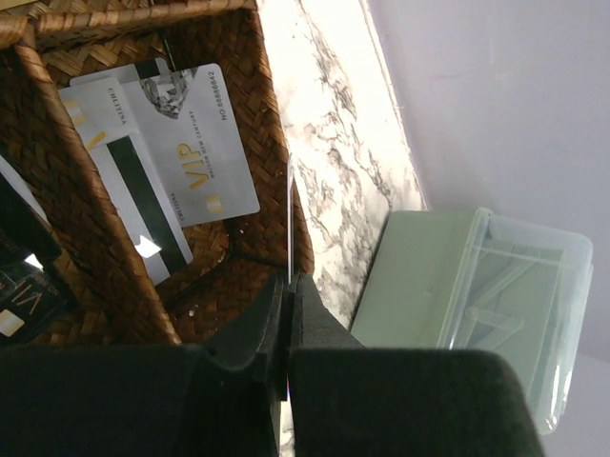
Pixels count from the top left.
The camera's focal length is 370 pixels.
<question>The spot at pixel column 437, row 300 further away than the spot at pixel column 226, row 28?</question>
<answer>Yes.</answer>
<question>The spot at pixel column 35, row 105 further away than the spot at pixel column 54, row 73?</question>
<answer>No.</answer>
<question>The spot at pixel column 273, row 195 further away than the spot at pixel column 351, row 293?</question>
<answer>No.</answer>
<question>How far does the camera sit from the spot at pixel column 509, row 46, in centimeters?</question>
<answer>34.3 cm.</answer>
